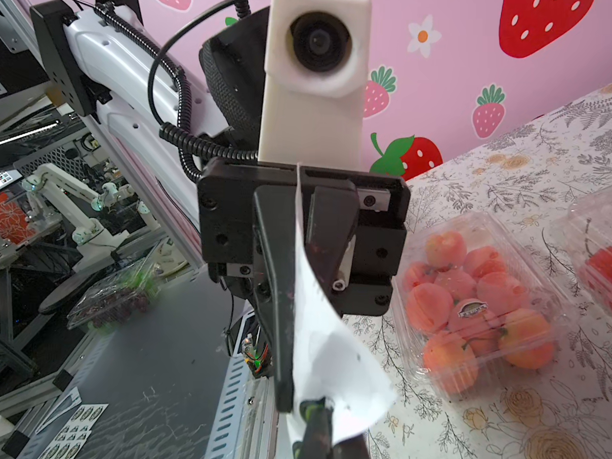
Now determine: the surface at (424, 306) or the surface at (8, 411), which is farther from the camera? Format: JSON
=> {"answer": "surface at (8, 411)"}
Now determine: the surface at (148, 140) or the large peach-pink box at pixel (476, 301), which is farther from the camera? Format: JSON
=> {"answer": "surface at (148, 140)"}
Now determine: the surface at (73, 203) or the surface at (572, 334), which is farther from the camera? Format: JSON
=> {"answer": "surface at (73, 203)"}
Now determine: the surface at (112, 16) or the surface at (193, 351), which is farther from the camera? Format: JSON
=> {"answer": "surface at (193, 351)"}
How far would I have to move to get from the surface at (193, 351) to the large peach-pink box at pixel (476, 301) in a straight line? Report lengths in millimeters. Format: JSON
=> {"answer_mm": 432}
